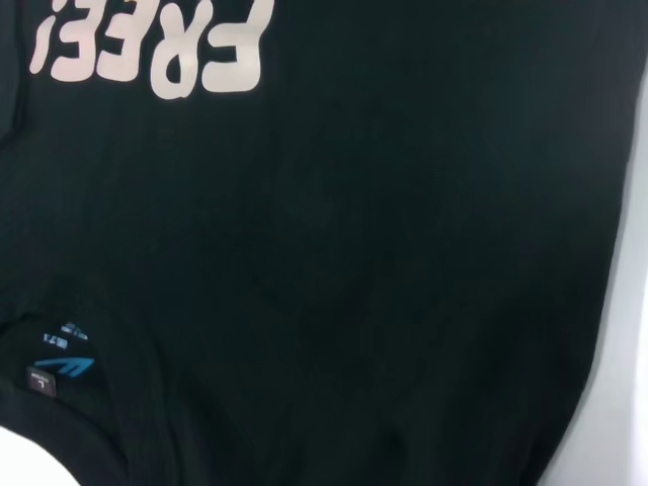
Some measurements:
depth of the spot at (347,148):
24.4 cm.
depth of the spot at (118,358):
28.7 cm.
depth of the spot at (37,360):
31.4 cm.
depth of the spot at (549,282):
19.8 cm.
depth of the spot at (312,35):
26.3 cm.
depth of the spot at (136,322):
28.5 cm.
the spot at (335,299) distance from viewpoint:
23.5 cm.
